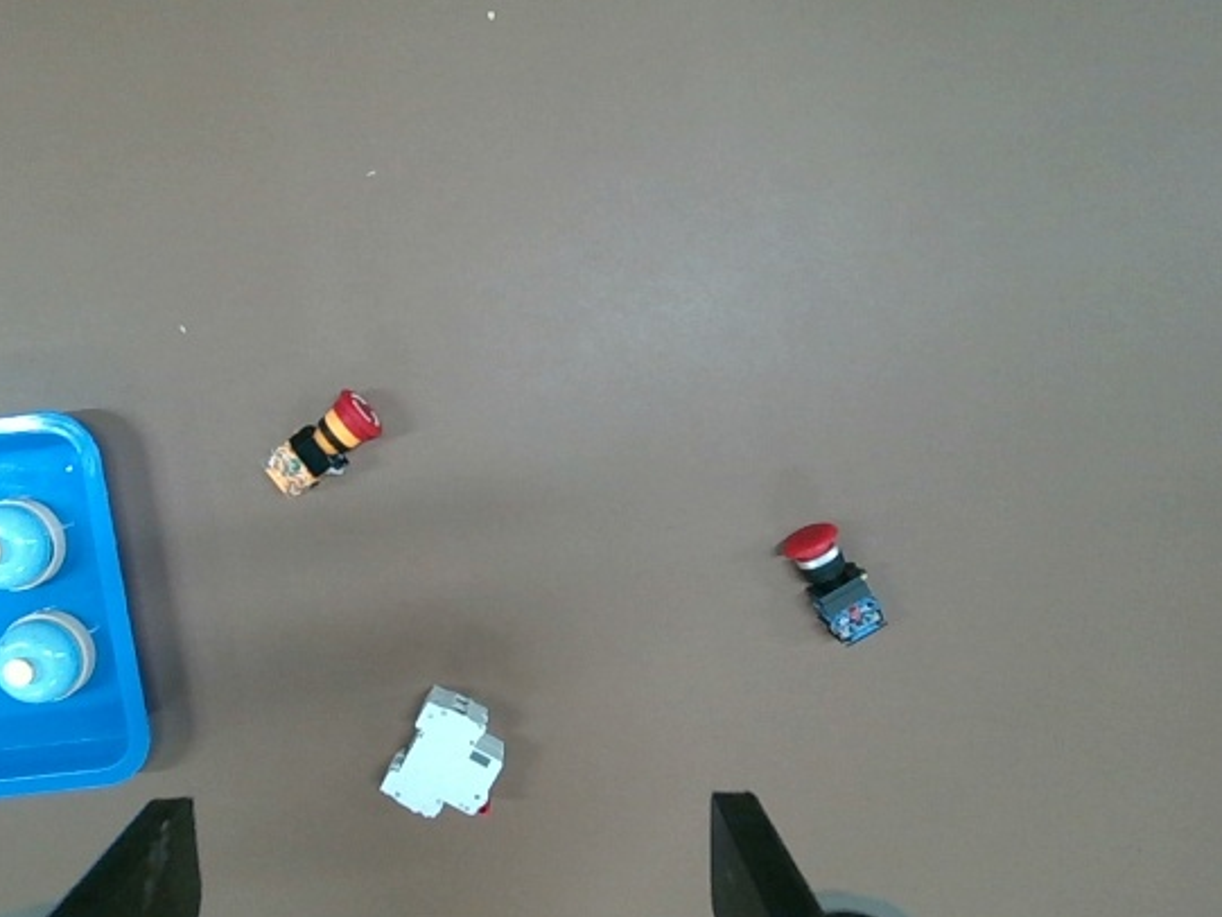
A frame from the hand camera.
If you number the objects in this photo along a horizontal line so that the white breaker at pixel (443, 755) gets a larger number than the bells at pixel (12, 547), do you start counting from the right or left?
Left
Would panning the wrist camera slightly left bring the bells at pixel (12, 547) nearer the image centre?
Yes
